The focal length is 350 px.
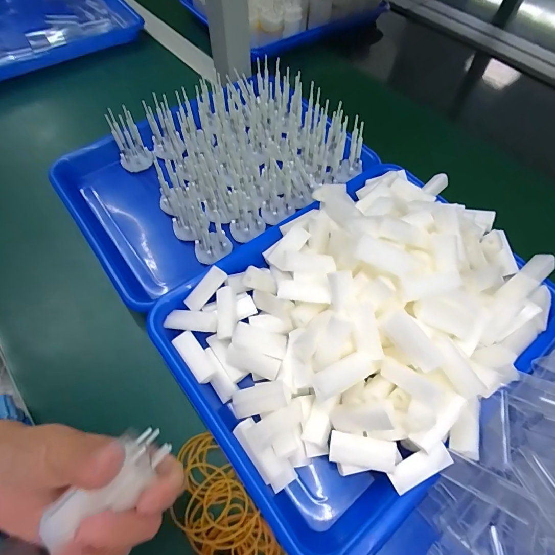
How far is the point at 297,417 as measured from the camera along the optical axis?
0.275 m

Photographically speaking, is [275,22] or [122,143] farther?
[275,22]

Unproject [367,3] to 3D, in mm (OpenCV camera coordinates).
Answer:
(163, -498, 636)

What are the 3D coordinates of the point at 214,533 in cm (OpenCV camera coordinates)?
(-4.6, 18.6, 25.5)

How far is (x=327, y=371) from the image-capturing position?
0.256m

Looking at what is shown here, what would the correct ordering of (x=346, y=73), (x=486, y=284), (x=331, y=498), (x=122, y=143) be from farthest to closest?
(x=346, y=73), (x=122, y=143), (x=486, y=284), (x=331, y=498)

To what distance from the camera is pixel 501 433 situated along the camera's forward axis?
264 mm

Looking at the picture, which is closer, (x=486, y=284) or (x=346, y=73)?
(x=486, y=284)

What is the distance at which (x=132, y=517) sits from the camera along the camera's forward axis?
192mm

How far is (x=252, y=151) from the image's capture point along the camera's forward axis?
0.441 meters

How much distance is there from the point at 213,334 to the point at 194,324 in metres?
0.019

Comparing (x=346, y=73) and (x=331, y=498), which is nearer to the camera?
(x=331, y=498)

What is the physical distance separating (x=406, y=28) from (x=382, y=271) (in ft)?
2.203

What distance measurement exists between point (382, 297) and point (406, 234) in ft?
0.190

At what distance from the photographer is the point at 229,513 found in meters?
0.264

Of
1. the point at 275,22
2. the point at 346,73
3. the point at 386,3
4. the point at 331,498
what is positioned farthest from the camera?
the point at 346,73

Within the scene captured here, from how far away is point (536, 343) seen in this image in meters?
0.305

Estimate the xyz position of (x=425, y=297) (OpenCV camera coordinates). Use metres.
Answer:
(0.116, 0.016, 0.273)

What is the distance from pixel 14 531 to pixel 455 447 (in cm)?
29.1

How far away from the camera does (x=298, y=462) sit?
0.269 metres

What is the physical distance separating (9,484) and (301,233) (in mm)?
278

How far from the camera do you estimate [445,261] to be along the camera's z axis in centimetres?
28.1

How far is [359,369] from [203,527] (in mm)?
163
